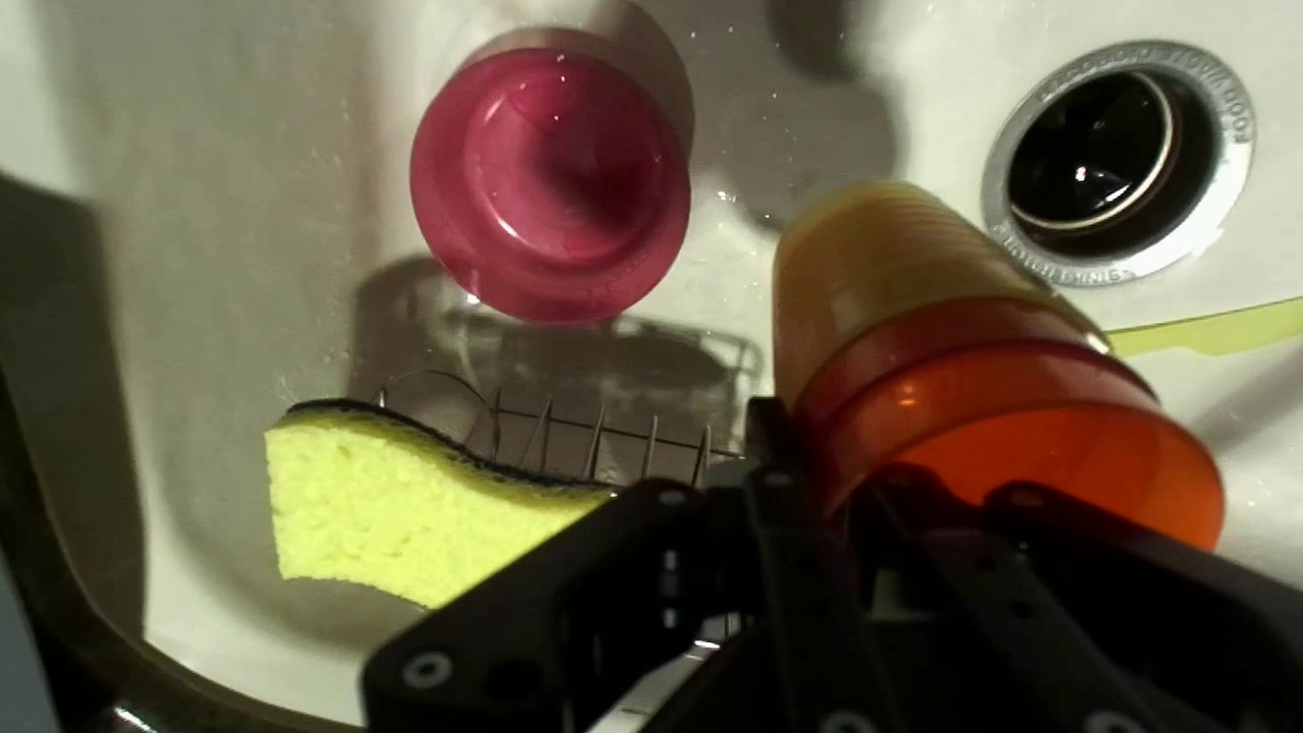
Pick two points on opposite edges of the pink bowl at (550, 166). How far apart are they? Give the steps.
Actual size ~ 12.2 cm
Opposite edges: (411, 186), (688, 186)
Apparent size = 688 - 411 = 277 px
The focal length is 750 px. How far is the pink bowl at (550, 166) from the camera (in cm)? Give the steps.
Depth = focal length * actual size / apparent size = 750 * 12.2 / 277 = 33.0 cm
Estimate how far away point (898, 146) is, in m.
0.342
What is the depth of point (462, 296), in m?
0.387
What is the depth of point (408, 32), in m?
0.319
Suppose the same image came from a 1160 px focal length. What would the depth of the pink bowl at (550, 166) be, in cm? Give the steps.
Depth = focal length * actual size / apparent size = 1160 * 12.2 / 277 = 51.1 cm
